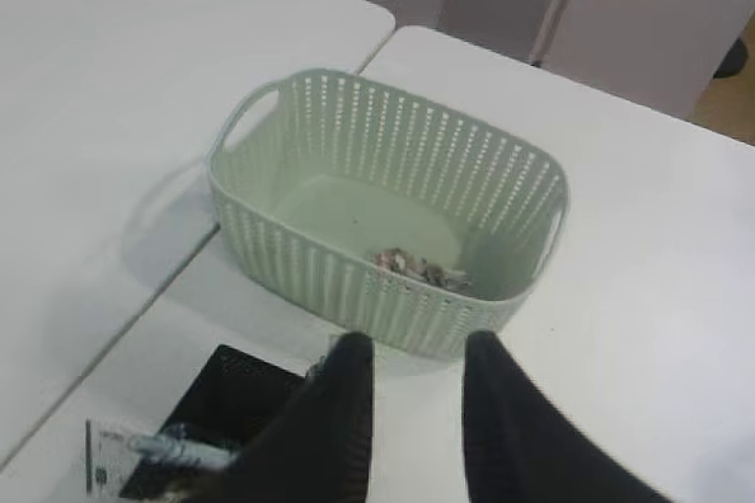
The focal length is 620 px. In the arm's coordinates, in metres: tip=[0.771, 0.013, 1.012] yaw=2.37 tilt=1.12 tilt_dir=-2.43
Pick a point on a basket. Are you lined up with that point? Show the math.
Basket: pixel (383, 215)
Spot straight below the gripper: below the image
Error right in the image ≈ 0.021 m
Error up in the image ≈ 0.270 m
Image right, in the arm's axes = (cos(yaw), sin(yaw)) = (cos(2.37), sin(2.37)) = (-0.717, 0.697)
Image up, in the arm's axes = (-sin(yaw), cos(yaw)) = (-0.697, -0.717)
Move = error right × image right + error up × image up = 0.021 × (-0.717, 0.697) + 0.270 × (-0.697, -0.717) = (-0.203, -0.179) m
New position = tip + move = (0.771, 0.013) + (-0.203, -0.179) = (0.568, -0.166) m
Distance to move = √((-0.203)² + (-0.179)²) = 0.271 m
Lined up (within 0.02 m)? 0.271 ≥ 0.02, so no
